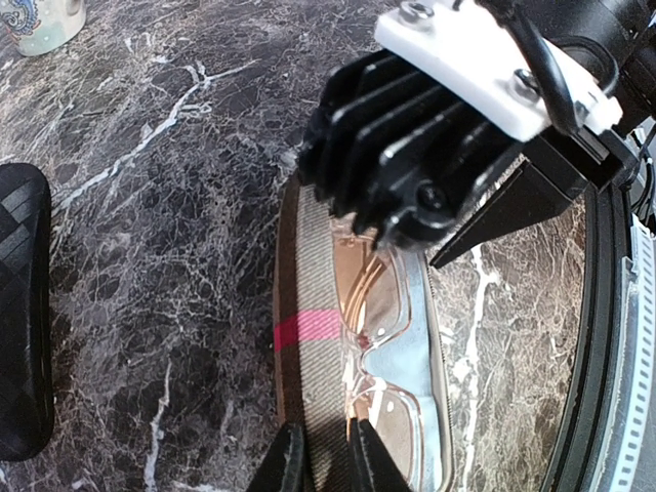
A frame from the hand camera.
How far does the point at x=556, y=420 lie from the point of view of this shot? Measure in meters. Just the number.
0.182
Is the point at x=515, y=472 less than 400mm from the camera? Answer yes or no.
Yes
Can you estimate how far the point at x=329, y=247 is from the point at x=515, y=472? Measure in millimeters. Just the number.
191
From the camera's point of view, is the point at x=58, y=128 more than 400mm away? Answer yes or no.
No
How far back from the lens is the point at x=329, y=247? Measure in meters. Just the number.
0.111
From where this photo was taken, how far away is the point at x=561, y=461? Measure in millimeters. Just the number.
171
